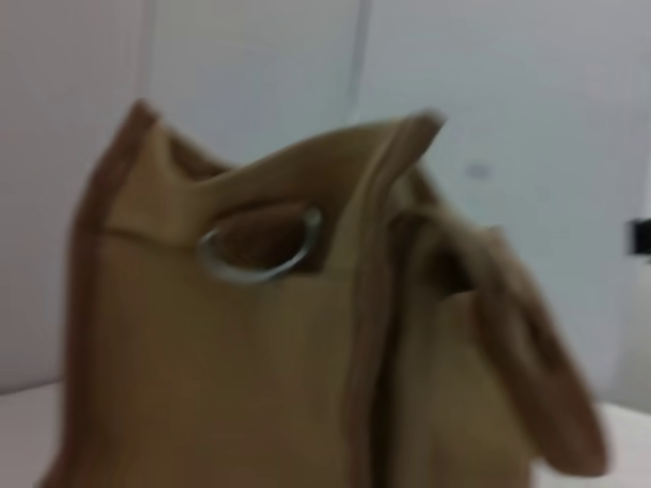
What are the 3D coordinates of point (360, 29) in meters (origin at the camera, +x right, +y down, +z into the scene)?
(0.045, -0.232, 0.666)

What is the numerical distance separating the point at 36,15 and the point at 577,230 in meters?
0.535

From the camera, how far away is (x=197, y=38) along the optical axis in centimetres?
53.9

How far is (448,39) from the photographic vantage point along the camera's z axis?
0.663 meters

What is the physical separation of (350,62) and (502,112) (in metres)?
0.170

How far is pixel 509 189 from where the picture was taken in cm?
65.8

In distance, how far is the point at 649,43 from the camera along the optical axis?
0.628m

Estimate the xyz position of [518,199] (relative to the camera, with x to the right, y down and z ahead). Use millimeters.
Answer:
(211, -50, 658)

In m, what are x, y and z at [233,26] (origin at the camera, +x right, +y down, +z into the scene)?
(-0.077, -0.200, 0.565)

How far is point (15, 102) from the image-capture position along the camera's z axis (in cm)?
43.6

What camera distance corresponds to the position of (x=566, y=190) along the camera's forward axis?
652 millimetres

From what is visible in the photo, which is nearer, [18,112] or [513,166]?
[18,112]

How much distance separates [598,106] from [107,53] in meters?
0.477

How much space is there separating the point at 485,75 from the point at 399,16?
0.112 m

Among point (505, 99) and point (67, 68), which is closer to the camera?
point (67, 68)

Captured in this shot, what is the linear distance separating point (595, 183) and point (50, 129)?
1.702 feet

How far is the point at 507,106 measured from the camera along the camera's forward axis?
25.79 inches

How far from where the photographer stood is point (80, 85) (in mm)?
464

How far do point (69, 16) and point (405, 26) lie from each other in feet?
1.172

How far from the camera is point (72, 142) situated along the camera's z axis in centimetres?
47.1

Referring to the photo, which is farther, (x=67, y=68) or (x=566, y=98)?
(x=566, y=98)
